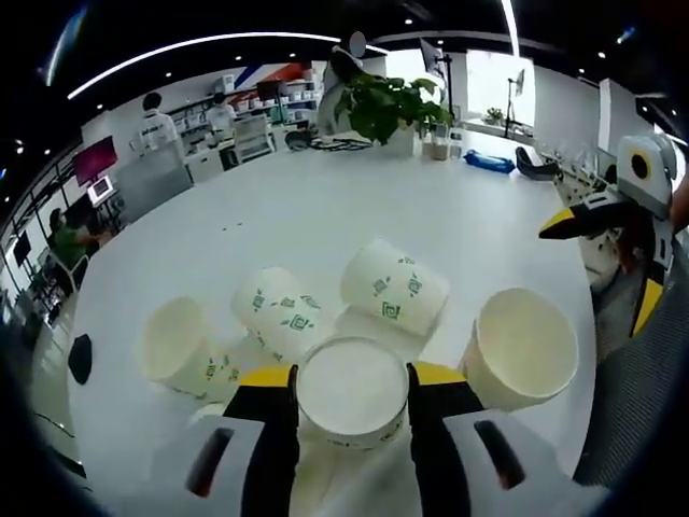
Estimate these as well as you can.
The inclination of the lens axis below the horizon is 39°.
